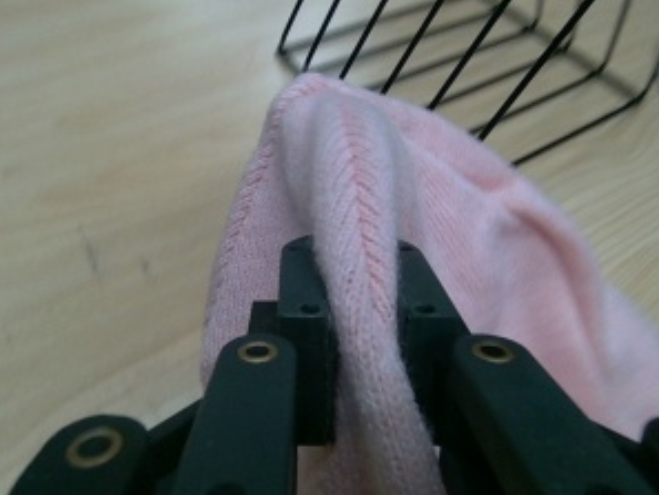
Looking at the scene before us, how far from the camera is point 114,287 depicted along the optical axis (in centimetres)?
21.1

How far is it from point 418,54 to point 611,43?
0.145 meters

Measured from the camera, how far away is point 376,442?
0.079 meters

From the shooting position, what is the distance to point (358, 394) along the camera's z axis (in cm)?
8.2

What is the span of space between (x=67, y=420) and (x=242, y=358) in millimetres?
147

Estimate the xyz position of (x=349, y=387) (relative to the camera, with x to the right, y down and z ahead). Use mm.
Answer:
(3, 24, 84)

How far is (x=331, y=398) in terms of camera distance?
0.085 meters

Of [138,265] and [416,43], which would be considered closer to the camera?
[138,265]

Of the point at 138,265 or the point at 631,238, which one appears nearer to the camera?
the point at 138,265

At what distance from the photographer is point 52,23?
319 millimetres

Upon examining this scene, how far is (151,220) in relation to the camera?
0.234m

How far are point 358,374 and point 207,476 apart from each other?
0.122 feet

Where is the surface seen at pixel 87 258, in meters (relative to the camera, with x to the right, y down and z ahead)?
(-0.114, 0.005, 0.217)

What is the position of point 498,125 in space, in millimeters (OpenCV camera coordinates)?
(103, -75, 304)

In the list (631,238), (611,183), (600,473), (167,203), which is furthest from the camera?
(611,183)

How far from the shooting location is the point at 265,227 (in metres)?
0.137

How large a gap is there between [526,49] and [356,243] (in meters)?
0.330

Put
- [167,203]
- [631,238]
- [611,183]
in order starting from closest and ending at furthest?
[167,203] < [631,238] < [611,183]

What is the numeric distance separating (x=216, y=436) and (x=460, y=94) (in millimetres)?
305

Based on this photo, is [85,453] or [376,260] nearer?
[85,453]

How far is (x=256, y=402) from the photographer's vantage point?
6.1 cm

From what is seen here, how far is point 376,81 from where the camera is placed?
1.041ft

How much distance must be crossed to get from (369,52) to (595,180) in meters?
0.166
